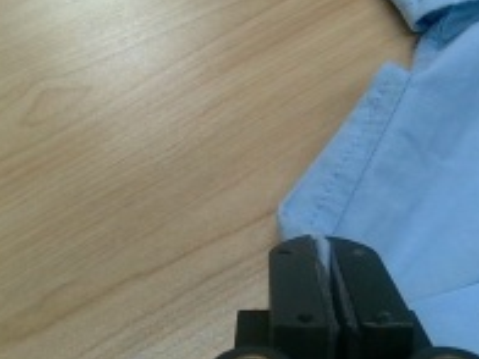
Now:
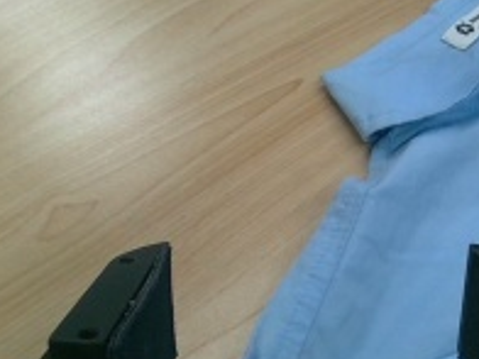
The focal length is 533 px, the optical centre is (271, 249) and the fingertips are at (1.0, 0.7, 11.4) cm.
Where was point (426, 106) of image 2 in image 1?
out of view
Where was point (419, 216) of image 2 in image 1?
[469, 115]
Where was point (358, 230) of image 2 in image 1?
[394, 123]
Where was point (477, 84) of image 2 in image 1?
out of view
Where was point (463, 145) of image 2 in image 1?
out of view
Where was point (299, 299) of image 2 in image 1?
[319, 201]
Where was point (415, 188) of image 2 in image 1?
[468, 81]
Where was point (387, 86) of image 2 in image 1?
out of view
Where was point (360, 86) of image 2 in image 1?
out of view
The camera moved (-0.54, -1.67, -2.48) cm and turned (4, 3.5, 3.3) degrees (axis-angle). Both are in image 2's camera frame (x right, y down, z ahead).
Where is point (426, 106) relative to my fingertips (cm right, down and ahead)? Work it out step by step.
Match in image 1: out of view, so can't triangulate
Depth ≈ 17.5 cm
Right of the camera = (x − centre x) × depth ÷ focal length = (426 − 271) × 17.5 ÷ 533 = 5.1 cm
Down from the camera = (y − centre y) × depth ÷ focal length = (106 − 249) × 17.5 ÷ 533 = -4.7 cm
From the fingertips = (right, down, depth) − fingertips = (5.1, -4.7, 17.5) − (1.0, 0.7, 11.4) = (4.1, -5.4, 6.1) cm
Would the fingertips close on that exact spot? no
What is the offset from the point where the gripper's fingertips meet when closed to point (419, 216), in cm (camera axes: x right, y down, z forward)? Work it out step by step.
Match in image 1: (469, 115)
Lens distortion: small
With the camera's turn undone = (469, 115) rotated by (-4, -3.5, -3.3) degrees = (423, 146)
Shift in y = 146 − 216 = -70 px
Pixels from centre = 146 − 249 = -103 px
Depth = (focal length × move down − pixels from centre × move ahead) ÷ shift = (533 × (-1.67) − (-103) × (-2.48)) ÷ (-70) = (-890.11 − 255.44) ÷ (-70) = -1145.55 ÷ (-70) = 16.4 cm
Right of the camera = (x − centre x) × depth ÷ focal length = (419 − 271) × 16.4 ÷ 533 = 4.6 cm
Down from the camera = (y − centre y) × depth ÷ focal length = (216 − 249) × 16.4 ÷ 533 = -1.0 cm
From the fingertips = (right, down, depth) − fingertips = (4.6, -1.0, 16.4) − (1.0, 0.7, 11.4) = (3.6, -1.7, 5.0) cm
Would the fingertips close on that exact spot? no
